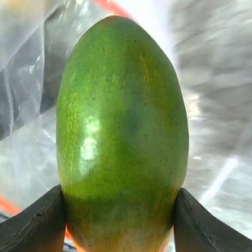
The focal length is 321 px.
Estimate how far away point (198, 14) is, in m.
0.20
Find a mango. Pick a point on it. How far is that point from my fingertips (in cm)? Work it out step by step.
Where the fingertips would meet: at (119, 195), depth ≈ 14.9 cm
Mango: at (120, 125), depth ≈ 11.1 cm
Ahead = object depth - fingertip depth = 11.1 - 14.9 = -3.8 cm
Right of the fingertips ≈ 0.2 cm
Down from the fingertips ≈ -2.9 cm
Distance = √(ahead² + right² + down²) = √((-3.8)² + 0.2² + (-2.9)²) = 4.8 cm
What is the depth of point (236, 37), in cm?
19.6
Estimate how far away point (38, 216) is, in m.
0.11
